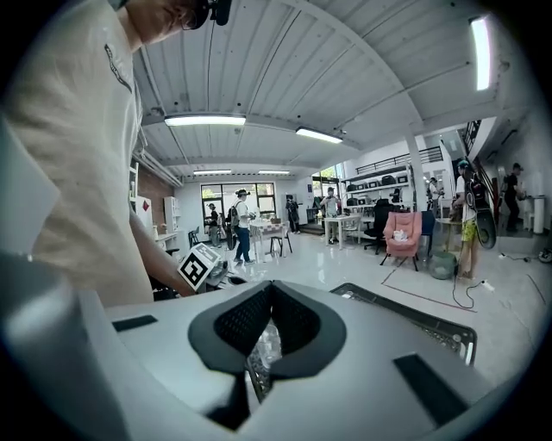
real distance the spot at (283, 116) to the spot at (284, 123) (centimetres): 14.1
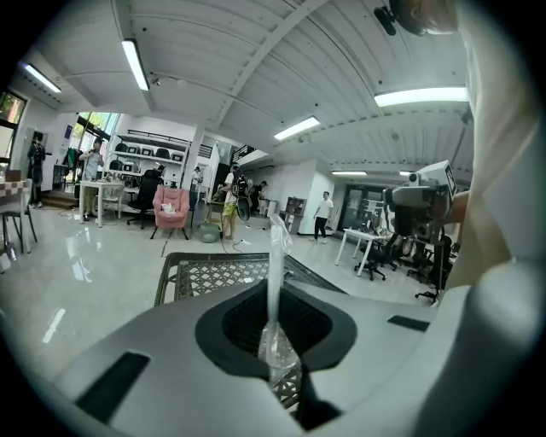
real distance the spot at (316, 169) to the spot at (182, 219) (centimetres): 431.8
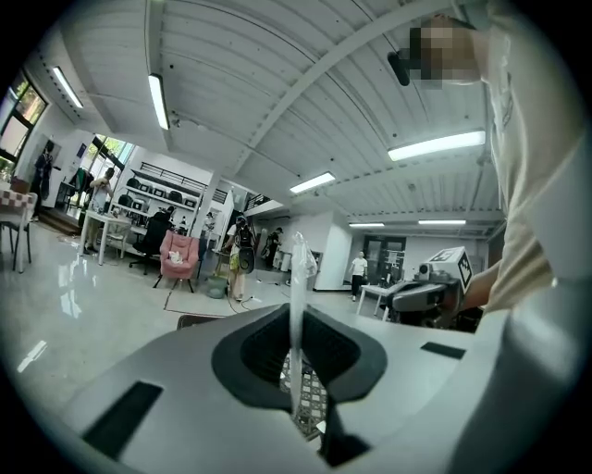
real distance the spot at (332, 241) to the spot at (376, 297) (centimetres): 276.7
